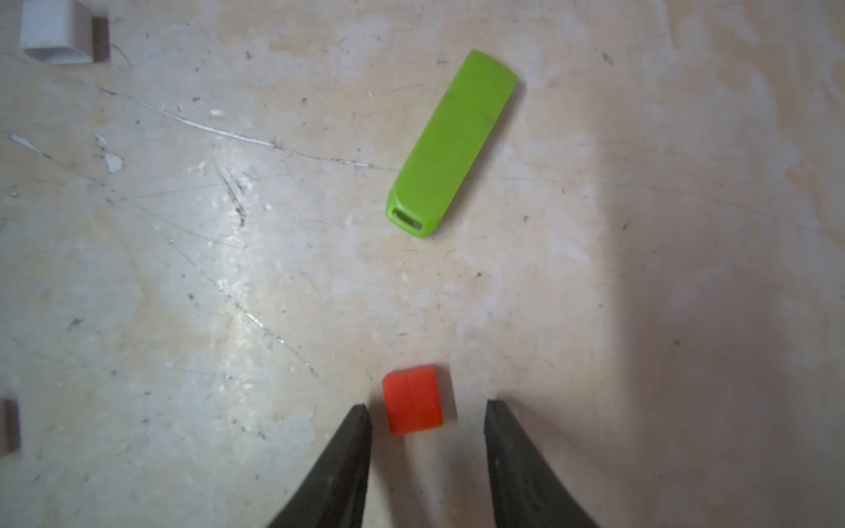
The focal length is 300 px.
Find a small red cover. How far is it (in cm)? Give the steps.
Location: (412, 394)
Opposite edges: (386, 405), (439, 395)
Apparent size = sqrt((439 - 386)^2 + (405 - 395)^2) = 54 px
Actual size ≈ 1.7 cm
Depth = focal length * actual size / apparent size = 300 * 1.7 / 54 = 9.4 cm
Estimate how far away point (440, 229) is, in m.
0.102
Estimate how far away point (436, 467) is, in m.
0.100
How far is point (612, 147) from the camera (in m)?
0.102
